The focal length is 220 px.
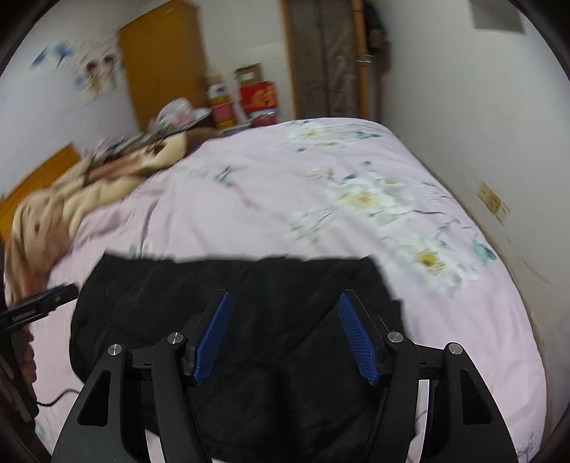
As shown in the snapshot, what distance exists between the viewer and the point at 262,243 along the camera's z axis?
0.411 metres

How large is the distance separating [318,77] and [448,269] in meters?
2.817

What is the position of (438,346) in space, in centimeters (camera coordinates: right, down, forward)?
(19.8, 13.7, 20.5)

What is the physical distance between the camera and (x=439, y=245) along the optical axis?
300 mm

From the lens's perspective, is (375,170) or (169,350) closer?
(169,350)

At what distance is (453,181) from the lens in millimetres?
1057

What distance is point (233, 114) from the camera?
2134 millimetres

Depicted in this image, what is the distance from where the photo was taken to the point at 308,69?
81.95 inches

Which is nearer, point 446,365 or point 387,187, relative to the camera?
point 446,365

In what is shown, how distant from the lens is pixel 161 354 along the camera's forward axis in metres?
0.062

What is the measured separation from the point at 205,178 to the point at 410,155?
645 mm

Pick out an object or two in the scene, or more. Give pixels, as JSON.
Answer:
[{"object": "white wall", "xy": [499, 142]}, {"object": "dark cable", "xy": [57, 399]}]

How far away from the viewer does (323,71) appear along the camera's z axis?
2109 mm

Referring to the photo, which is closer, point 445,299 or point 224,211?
point 445,299

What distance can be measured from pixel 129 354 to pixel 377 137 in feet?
2.795

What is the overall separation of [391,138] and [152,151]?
3.361ft

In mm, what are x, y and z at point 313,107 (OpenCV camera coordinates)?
(378, -1707, 2442)

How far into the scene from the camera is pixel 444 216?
0.334m
